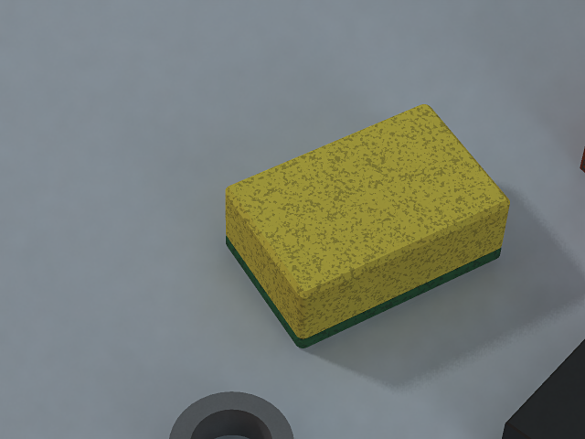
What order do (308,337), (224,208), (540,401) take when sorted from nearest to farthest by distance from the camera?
(540,401)
(308,337)
(224,208)

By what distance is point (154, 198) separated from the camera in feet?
2.46

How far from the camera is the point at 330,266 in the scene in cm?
68.0

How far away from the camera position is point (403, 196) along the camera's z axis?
704mm

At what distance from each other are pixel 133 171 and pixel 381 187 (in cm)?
12.1

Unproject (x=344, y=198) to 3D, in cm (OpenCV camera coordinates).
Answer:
(2.2, -0.9, 70.3)

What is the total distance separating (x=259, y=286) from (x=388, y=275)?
0.06 m

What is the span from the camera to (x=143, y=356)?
697 millimetres

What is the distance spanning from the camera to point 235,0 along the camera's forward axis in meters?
0.83

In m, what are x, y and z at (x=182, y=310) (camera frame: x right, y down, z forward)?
(-0.046, 0.038, 0.712)

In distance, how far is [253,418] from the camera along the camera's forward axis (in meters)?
0.66

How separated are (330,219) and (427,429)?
0.309 ft

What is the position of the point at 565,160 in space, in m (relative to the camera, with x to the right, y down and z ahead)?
(0.124, -0.027, 0.770)

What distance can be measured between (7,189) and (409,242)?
187mm

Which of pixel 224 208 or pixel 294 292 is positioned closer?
pixel 294 292

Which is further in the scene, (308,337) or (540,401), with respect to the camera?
(308,337)

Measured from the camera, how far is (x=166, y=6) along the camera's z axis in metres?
0.83

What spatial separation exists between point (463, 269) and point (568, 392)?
3.53 inches

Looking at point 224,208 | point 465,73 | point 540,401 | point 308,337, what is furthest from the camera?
point 465,73

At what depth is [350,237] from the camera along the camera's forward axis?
0.69 meters

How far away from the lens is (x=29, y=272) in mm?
723

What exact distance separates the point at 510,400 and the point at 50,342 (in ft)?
0.63

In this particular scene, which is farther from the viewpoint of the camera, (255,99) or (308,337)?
(255,99)
